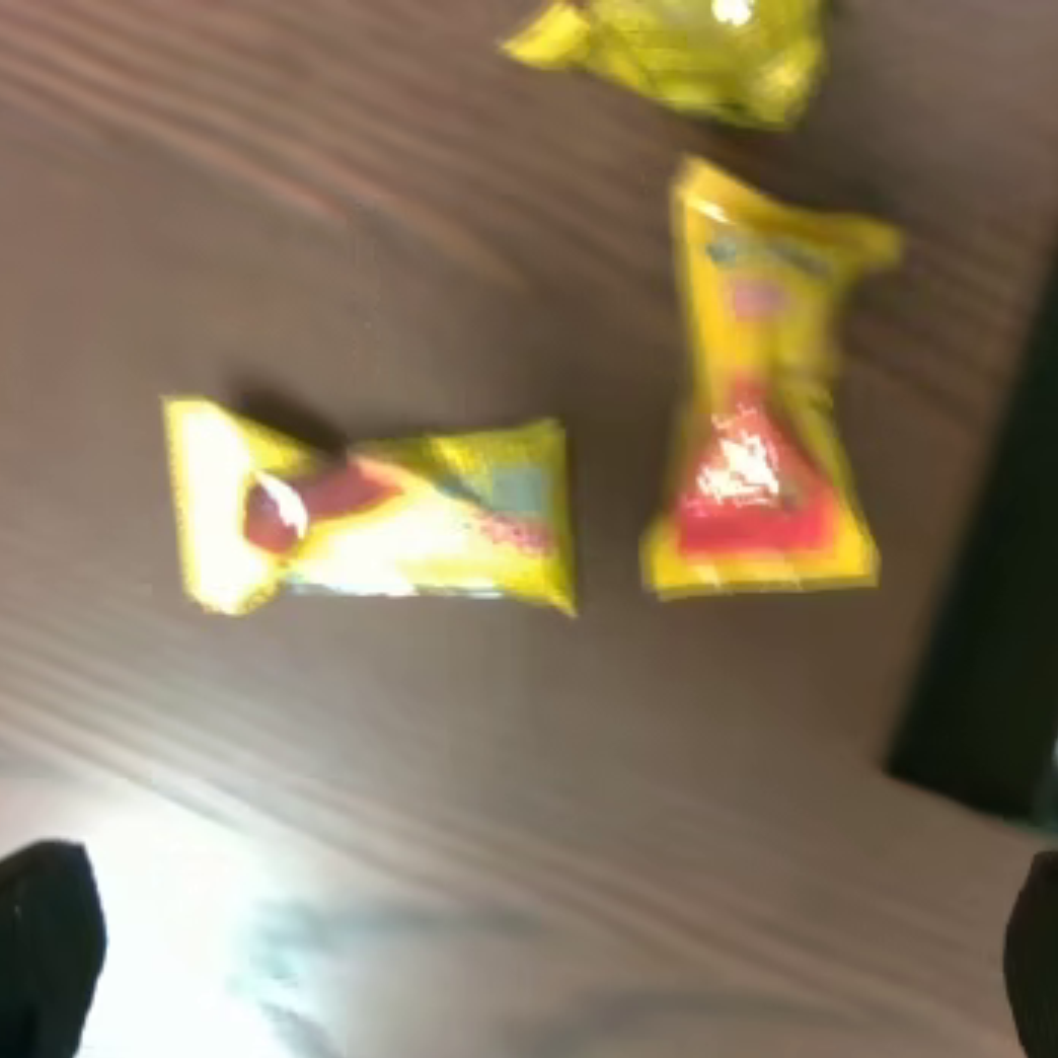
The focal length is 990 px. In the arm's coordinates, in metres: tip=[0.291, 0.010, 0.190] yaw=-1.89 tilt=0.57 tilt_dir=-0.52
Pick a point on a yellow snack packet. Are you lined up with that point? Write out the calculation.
Yellow snack packet: pixel (424, 515)
Spot straight below the gripper: (458, 729)
Offset right in the picture: about -0.011 m
Offset up in the picture: about 0.059 m
Picture right, in the arm's axes = (cos(yaw), sin(yaw)) = (cos(-1.89), sin(-1.89)) = (-0.314, -0.949)
Picture up, in the arm's axes = (-sin(yaw), cos(yaw)) = (0.949, -0.314)
Move = offset right * picture right + offset up * picture up = -0.011 * (-0.314, -0.949) + 0.059 * (0.949, -0.314) = (0.059, -0.008) m
Goal = tip + move = (0.291, 0.010) + (0.059, -0.008) = (0.350, 0.002) m
Distance to move = sqrt(0.059^2 + (-0.008)^2) = 0.060 m
Lined up (within 0.02 m)? 0.060 >= 0.02, so no
